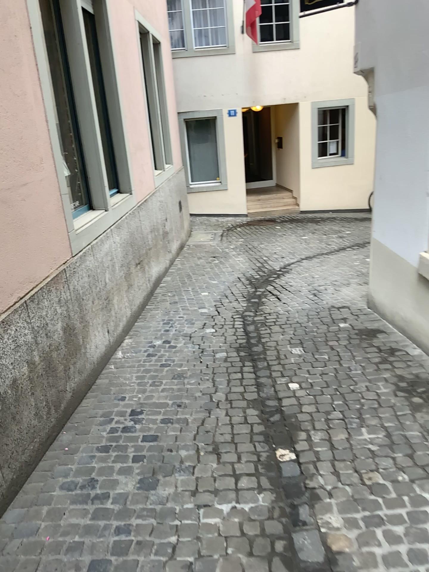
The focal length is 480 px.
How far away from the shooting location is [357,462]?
246 centimetres

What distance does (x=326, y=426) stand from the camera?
282 centimetres

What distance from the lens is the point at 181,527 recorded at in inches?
82.4

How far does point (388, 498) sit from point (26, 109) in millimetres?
2793

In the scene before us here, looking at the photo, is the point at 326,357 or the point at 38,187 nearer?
the point at 38,187

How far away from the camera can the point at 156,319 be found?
195 inches

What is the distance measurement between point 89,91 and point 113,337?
215 cm

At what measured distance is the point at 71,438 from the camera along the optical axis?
287cm

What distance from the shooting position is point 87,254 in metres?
3.77

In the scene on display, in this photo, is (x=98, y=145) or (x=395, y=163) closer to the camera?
(x=395, y=163)

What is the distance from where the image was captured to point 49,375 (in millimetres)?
2865

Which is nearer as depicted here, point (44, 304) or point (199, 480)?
point (199, 480)

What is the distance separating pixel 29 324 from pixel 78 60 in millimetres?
2443

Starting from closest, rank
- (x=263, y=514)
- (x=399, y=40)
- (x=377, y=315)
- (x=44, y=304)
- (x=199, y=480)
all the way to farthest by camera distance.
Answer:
(x=263, y=514), (x=199, y=480), (x=44, y=304), (x=399, y=40), (x=377, y=315)

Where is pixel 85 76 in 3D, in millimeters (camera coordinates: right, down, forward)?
(-1099, -1740, 4062)

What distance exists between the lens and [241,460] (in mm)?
2570

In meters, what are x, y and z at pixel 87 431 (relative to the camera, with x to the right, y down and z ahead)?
(-0.78, 0.94, 2.94)

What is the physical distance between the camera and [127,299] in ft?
15.7

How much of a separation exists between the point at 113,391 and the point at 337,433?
5.30 ft

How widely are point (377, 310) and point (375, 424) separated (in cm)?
201

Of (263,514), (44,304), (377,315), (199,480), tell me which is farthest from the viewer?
(377,315)

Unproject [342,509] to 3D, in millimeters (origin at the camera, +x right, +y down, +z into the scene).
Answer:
(577, 1032, 2137)

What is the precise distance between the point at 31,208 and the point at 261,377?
1.99 meters
